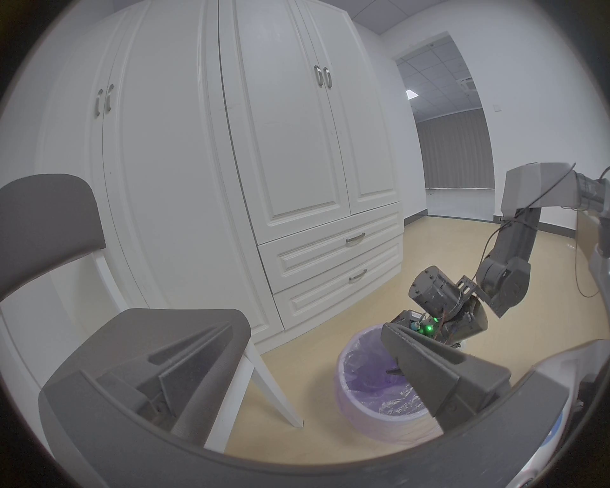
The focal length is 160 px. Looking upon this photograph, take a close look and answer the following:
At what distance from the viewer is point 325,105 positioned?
1.712 ft

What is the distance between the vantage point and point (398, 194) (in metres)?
0.80

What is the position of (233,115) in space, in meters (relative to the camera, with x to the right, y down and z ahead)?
(-0.215, -0.389, 0.394)

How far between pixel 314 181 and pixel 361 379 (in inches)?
23.56

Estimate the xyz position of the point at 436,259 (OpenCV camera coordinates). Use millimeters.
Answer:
(942, 103, 989)

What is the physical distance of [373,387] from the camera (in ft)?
0.98

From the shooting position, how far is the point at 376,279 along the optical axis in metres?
0.84

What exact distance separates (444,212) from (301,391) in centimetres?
295.9

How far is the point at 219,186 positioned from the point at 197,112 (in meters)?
0.24

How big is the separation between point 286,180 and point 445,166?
725.4 cm

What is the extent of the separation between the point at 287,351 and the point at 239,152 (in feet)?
2.43

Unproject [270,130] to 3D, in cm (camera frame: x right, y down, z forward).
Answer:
(-10.9, -36.4, 45.6)

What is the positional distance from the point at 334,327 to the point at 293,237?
0.45 m

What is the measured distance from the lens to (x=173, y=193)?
36.7cm

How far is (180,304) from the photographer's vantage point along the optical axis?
0.42 metres

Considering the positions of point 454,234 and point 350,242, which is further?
point 454,234

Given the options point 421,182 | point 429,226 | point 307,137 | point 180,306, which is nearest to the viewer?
point 180,306

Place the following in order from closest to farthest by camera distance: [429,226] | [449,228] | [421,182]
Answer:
[449,228]
[429,226]
[421,182]

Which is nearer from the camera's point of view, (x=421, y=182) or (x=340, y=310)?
(x=340, y=310)

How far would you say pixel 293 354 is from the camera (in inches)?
22.86

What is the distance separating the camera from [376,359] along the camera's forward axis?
32.4 centimetres

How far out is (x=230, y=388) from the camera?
0.479 feet
